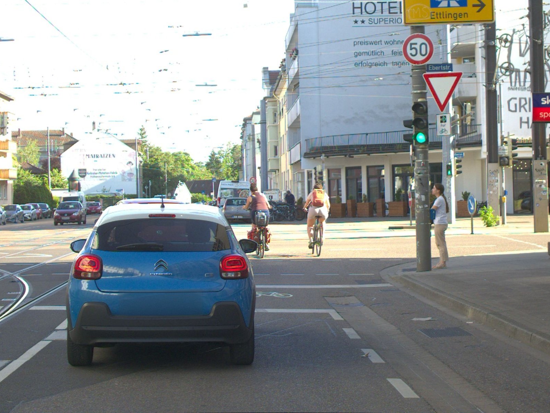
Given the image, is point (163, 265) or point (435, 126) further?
point (435, 126)

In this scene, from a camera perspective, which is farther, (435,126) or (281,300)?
(435,126)

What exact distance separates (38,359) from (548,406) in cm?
505

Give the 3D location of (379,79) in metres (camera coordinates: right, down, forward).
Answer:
(6.46, -7.78, 72.65)

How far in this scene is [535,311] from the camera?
14024 millimetres

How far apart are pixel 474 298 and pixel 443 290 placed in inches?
61.1

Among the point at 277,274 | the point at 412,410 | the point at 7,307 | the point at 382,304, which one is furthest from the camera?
the point at 277,274

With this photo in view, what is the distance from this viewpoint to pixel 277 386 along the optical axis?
976 cm

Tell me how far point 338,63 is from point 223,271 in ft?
207

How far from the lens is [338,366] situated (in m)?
10.9

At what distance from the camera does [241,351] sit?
10565 mm

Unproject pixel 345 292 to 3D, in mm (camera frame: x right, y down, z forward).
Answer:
(1153, 1398, 19265)

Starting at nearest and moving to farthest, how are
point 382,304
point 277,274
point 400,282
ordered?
point 382,304 < point 400,282 < point 277,274

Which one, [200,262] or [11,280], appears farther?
[11,280]

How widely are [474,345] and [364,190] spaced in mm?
60671

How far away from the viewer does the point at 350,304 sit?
17638mm

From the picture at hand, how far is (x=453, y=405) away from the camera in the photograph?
8.89 m

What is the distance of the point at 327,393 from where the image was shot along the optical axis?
9249mm

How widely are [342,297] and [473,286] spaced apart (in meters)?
2.11

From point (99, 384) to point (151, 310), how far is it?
75 cm

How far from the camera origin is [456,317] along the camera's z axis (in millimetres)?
14960

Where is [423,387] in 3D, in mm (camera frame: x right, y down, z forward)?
(1223, 1479, 9731)

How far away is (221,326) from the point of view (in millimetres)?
10019
